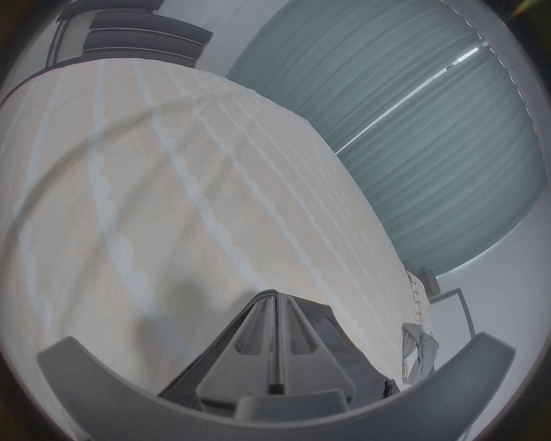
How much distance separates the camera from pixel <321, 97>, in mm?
1058 mm

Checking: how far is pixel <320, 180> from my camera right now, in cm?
38.3 cm

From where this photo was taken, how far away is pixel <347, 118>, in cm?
103.5 cm

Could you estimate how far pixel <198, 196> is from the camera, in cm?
13.0 cm

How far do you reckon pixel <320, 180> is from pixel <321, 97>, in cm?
123.5 cm

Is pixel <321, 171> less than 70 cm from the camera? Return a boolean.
true

